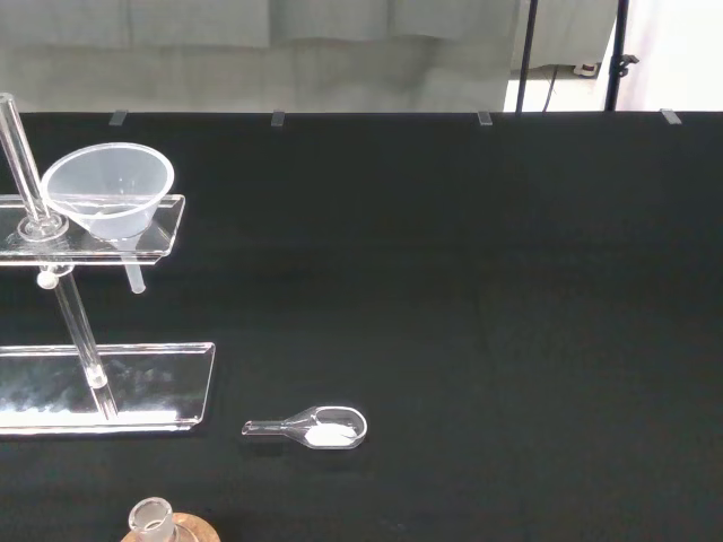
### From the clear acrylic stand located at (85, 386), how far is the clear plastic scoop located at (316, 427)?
21.7 cm.

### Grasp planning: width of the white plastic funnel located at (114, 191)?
8.1 cm.

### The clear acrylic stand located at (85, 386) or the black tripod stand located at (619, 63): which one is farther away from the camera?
The black tripod stand.

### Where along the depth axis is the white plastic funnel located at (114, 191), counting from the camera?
51.9 cm.

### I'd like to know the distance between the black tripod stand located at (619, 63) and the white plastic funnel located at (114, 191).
97.7 cm.

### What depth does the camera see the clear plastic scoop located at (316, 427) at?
59.9 cm.

